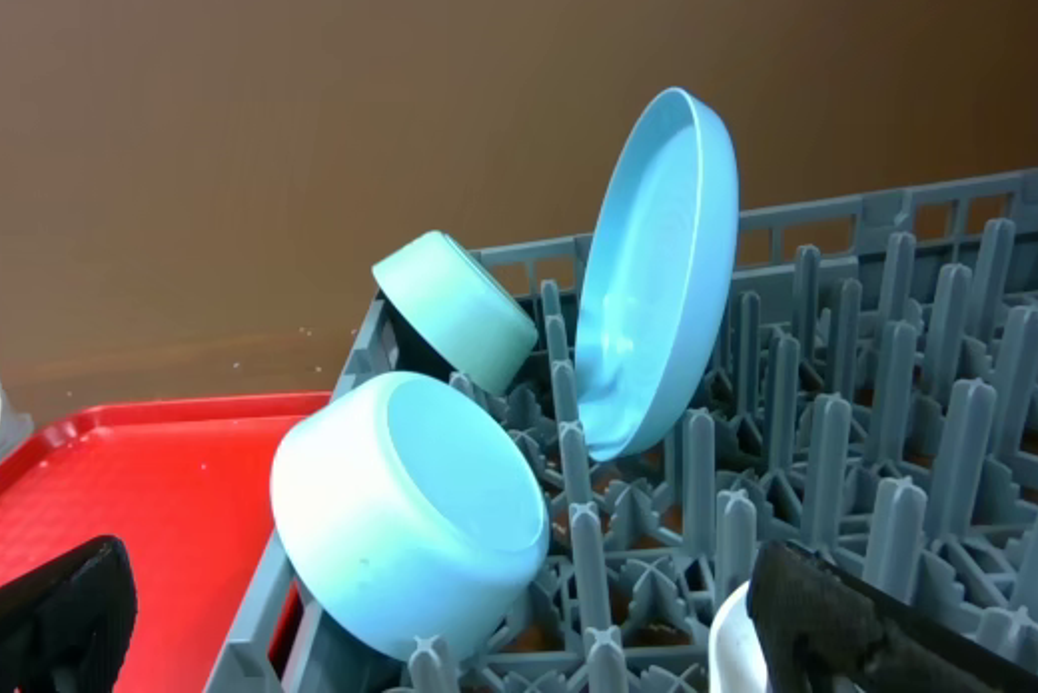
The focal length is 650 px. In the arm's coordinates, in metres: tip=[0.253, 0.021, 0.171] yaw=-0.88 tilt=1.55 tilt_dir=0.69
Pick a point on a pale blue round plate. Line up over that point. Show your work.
Pale blue round plate: at (663, 244)
Going straight down, the gripper lands: below the picture
Offset right in the picture ≈ 0.112 m
Offset up in the picture ≈ 0.277 m
Picture right, in the arm's axes = (cos(yaw), sin(yaw)) = (cos(-0.88), sin(-0.88)) = (0.637, -0.771)
Picture up, in the arm's axes = (-sin(yaw), cos(yaw)) = (0.771, 0.637)
Move = offset right × picture right + offset up × picture up = 0.112 × (0.637, -0.771) + 0.277 × (0.771, 0.637) = (0.285, 0.090) m
Goal = tip + move = (0.253, 0.021) + (0.285, 0.090) = (0.538, 0.111) m
Distance to move = √(0.285² + 0.090²) = 0.299 m
Lined up before the move (within 0.02 m)? 0.299 ≥ 0.02, so no
